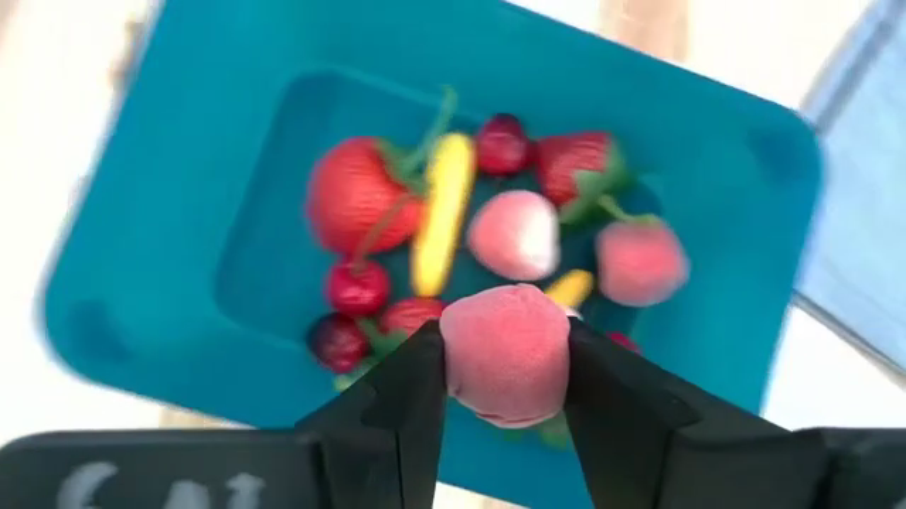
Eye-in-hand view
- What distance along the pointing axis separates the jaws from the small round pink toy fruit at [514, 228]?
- 5.2 centimeters
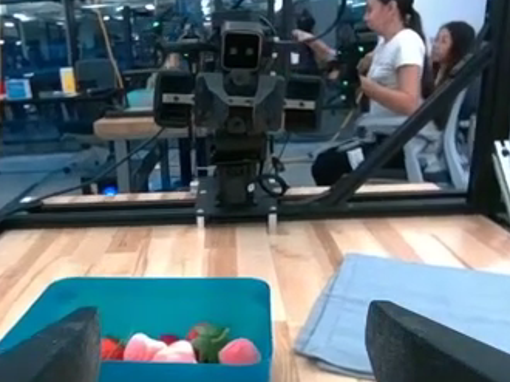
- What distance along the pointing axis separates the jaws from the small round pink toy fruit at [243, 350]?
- 23.4 centimeters
